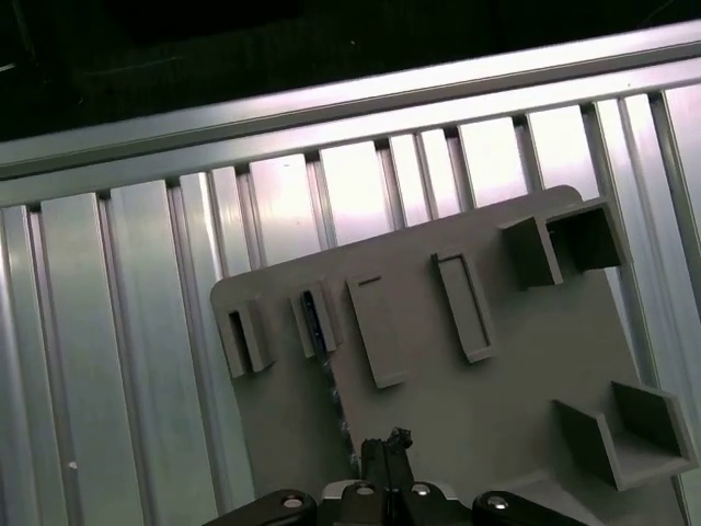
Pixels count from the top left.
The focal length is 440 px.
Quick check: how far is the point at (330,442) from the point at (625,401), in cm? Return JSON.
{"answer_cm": 15.1}
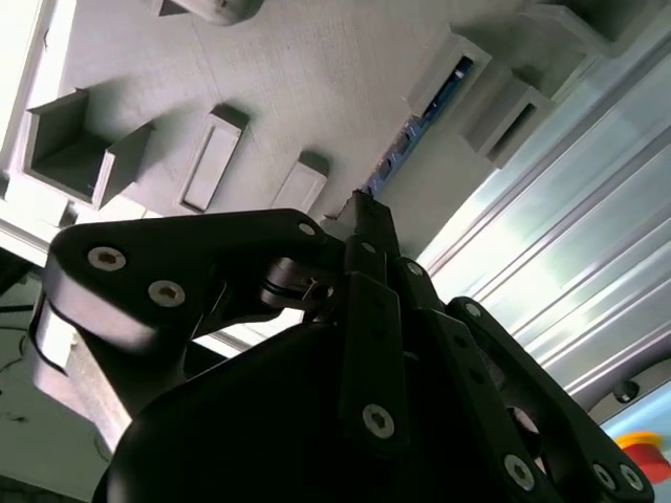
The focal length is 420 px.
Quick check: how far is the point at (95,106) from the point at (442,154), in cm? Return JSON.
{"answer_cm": 17.4}
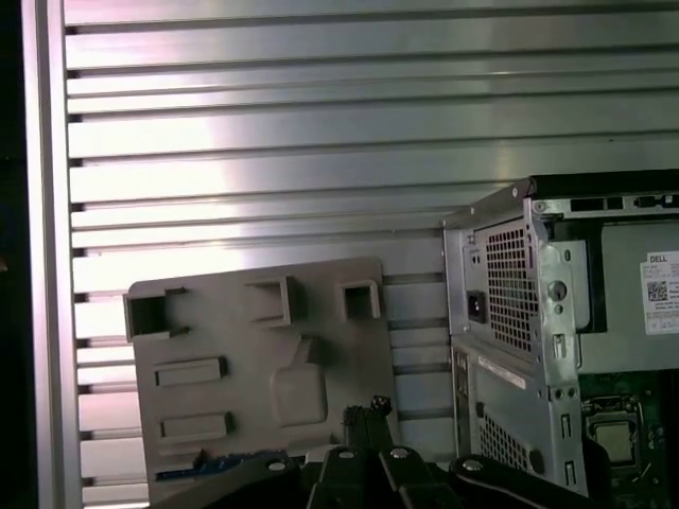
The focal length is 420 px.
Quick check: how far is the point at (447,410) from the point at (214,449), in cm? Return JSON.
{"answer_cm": 20.1}
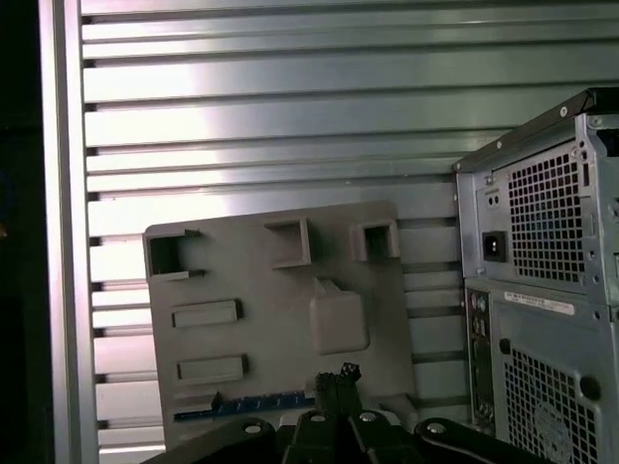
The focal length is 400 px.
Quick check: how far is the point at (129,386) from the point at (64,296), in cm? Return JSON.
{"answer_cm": 9.6}
